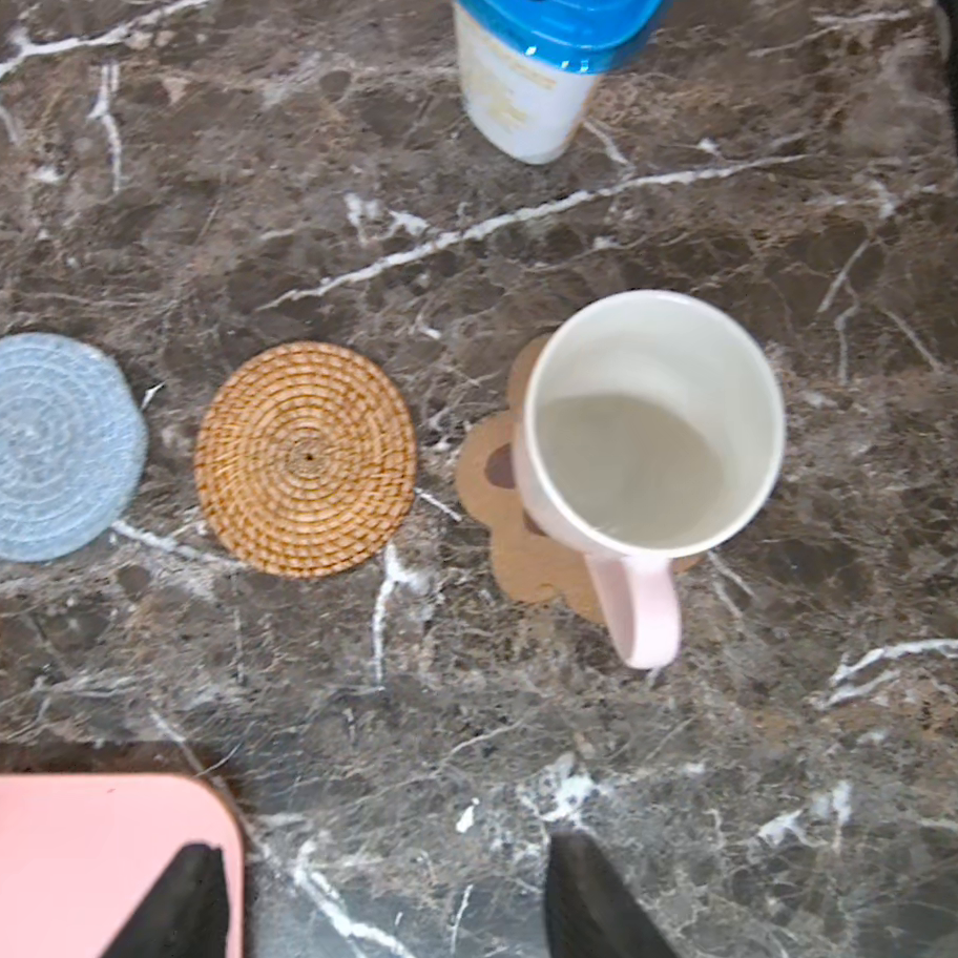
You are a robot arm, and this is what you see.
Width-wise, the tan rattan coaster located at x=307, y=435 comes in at 10.5 centimetres.
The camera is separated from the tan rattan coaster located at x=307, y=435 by 33.9 centimetres.
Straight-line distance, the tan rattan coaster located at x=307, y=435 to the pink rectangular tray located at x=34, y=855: 21.5 centimetres.
